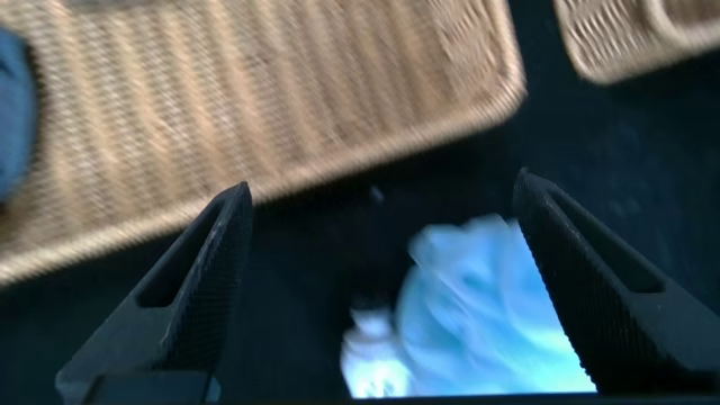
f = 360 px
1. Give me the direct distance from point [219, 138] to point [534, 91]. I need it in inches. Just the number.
9
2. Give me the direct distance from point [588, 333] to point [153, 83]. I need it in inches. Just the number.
10
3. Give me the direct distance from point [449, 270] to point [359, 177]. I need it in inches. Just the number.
3
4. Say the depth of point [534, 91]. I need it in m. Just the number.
0.27
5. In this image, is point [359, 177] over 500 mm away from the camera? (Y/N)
N
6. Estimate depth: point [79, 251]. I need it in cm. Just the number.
16
